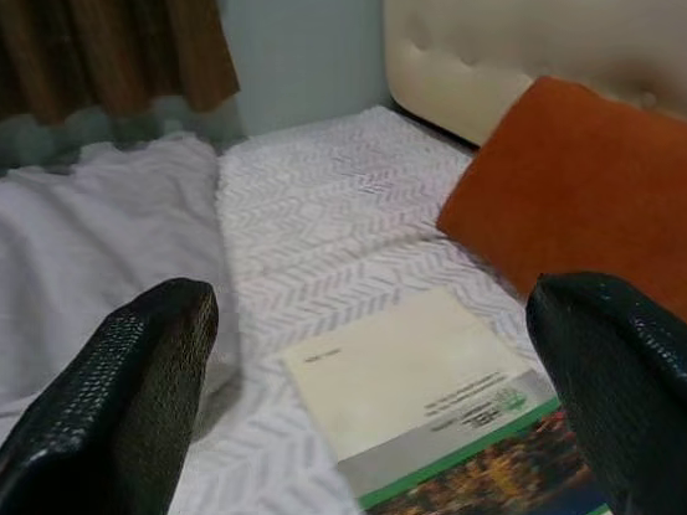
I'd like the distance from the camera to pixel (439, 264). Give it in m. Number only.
0.619

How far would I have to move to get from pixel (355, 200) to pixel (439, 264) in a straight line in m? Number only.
0.213

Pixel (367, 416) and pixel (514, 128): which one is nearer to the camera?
pixel (367, 416)

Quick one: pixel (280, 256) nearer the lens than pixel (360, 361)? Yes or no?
no

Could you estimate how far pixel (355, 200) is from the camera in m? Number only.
0.781

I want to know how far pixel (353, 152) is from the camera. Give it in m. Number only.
0.934

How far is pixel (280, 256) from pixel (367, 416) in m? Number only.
0.291

